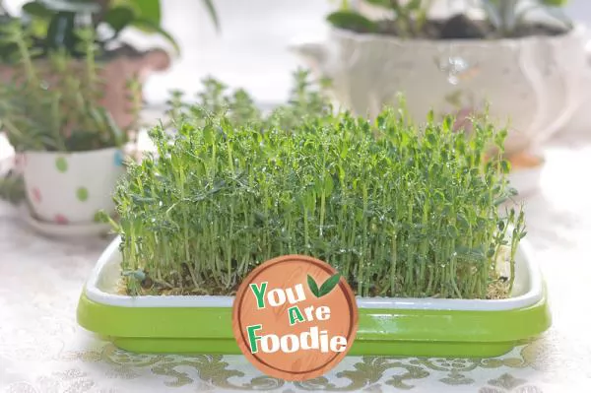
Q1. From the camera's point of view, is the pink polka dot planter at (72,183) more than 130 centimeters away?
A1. no

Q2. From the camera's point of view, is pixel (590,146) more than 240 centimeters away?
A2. no

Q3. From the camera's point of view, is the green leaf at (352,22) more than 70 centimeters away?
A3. yes

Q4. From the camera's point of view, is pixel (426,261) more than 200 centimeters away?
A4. no

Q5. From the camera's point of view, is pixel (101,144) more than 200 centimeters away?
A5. no

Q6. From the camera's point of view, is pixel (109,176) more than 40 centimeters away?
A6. yes

